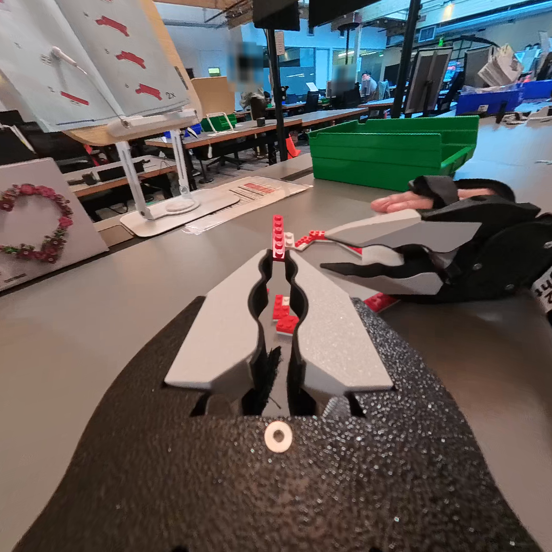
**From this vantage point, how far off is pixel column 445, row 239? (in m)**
Estimated at 0.164 metres.

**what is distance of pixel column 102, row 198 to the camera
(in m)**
Pixel column 102, row 198 sits about 1.459 metres away.

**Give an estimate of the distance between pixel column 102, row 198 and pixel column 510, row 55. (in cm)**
Around 267.8 centimetres.

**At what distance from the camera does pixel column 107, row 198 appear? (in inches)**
About 57.8 inches.

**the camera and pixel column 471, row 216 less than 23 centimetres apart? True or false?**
true

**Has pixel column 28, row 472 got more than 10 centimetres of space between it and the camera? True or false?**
true

